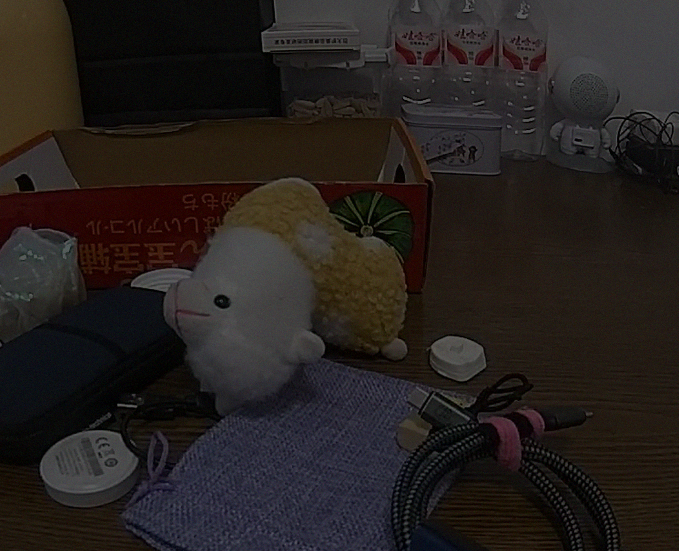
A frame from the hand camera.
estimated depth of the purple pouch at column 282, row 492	24.1 centimeters
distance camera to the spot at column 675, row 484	25.6 centimeters
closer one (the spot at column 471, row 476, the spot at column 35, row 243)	The spot at column 471, row 476
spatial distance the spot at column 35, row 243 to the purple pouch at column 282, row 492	20.4 centimeters
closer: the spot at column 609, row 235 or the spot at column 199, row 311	The spot at column 199, row 311
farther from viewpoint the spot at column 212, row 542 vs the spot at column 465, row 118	The spot at column 465, row 118
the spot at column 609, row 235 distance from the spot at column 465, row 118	20.9 centimeters
